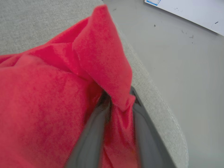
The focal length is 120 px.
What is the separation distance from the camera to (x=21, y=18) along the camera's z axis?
132mm

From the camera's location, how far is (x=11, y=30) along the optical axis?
0.411 ft

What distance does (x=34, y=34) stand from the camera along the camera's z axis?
0.13m

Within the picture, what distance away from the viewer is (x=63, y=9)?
5.88 inches

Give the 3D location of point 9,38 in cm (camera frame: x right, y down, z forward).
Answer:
(-11.1, -4.9, 12.2)

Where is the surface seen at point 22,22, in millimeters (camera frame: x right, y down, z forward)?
(-103, -71, 131)

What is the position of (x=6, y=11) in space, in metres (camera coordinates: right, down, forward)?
(-0.123, -0.085, 0.130)

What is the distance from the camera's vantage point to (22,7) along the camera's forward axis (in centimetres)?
13.6

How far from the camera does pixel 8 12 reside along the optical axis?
13.0 cm

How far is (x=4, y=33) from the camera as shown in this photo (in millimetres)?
122

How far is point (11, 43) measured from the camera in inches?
4.78

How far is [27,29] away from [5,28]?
0.02 metres

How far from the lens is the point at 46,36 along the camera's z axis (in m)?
0.13
